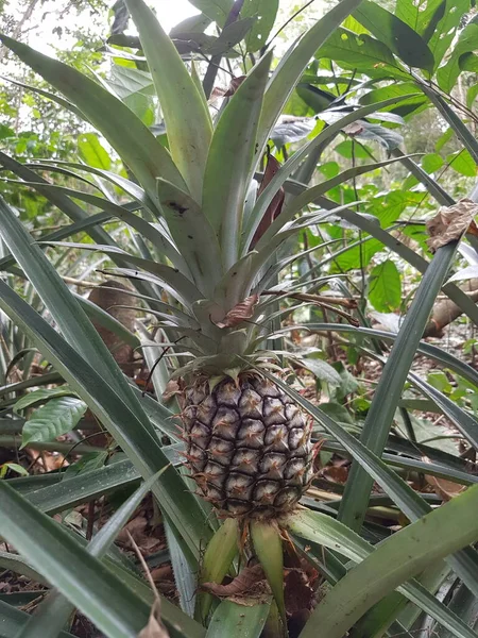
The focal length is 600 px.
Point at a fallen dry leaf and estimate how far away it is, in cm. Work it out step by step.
Location: (273, 204)
Edges: (251, 249), (275, 158)
Apparent size = sqrt((275 - 251)^2 + (249 - 158)^2) = 94 px
Real size: about 9.7 cm
Depth = focal length * real size / apparent size = 600 * 9.7 / 94 = 61.9 cm
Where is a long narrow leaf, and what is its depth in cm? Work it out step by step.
Location: (394, 384)
Edges: (345, 522), (454, 241)
Apparent size = sqrt((454 - 345)^2 + (522 - 241)^2) = 301 px
Real size: about 28.4 cm
Depth = focal length * real size / apparent size = 600 * 28.4 / 301 = 56.6 cm
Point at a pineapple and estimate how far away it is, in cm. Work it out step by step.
Location: (246, 446)
Edges: (206, 376), (285, 513)
Apparent size = sqrt((285 - 206)^2 + (513 - 376)^2) = 158 px
Real size: about 13.6 cm
Depth = focal length * real size / apparent size = 600 * 13.6 / 158 = 51.6 cm
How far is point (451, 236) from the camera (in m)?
0.612
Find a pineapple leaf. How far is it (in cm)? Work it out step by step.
Location: (233, 162)
Edges: (224, 266), (262, 57)
Apparent size = sqrt((262 - 224)^2 + (266 - 57)^2) = 212 px
Real size: about 17.1 cm
Depth = focal length * real size / apparent size = 600 * 17.1 / 212 = 48.4 cm
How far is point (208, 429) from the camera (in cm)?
51.9
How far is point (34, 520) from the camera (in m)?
0.357
